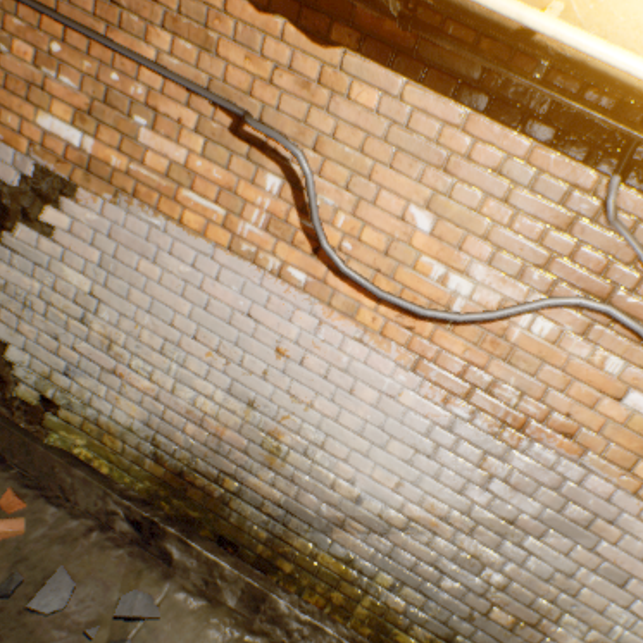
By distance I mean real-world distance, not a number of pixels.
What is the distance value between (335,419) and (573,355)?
1265 mm

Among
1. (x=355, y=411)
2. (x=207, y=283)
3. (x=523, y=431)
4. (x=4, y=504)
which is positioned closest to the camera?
(x=523, y=431)

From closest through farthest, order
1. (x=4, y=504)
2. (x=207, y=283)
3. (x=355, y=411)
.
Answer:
(x=355, y=411) < (x=207, y=283) < (x=4, y=504)

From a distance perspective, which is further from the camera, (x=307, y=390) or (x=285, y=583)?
(x=285, y=583)

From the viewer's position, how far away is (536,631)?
2757 mm

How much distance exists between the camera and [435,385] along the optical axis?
2.78 metres

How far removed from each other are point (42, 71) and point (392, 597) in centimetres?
349

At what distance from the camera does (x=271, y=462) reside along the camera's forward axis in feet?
10.3

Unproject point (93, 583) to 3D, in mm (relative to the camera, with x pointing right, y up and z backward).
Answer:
(-1297, -1517, -3152)

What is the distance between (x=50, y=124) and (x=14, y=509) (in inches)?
87.8

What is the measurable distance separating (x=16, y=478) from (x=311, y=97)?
9.40 ft

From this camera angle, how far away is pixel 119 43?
3.05m

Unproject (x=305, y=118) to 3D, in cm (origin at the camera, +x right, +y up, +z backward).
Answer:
(-6, 96, -276)

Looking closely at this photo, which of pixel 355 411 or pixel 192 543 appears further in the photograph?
pixel 192 543

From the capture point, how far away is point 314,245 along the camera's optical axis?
2.88 meters

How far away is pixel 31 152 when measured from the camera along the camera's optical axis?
132 inches

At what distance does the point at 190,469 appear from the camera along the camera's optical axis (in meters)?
3.33

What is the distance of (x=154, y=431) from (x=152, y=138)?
165 centimetres

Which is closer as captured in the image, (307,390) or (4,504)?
(307,390)

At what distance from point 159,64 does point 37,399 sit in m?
2.12

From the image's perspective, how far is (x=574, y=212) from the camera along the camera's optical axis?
2.38 meters

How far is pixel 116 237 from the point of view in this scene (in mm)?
3277

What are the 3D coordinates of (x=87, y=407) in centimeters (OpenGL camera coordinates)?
(-144, -55, -351)
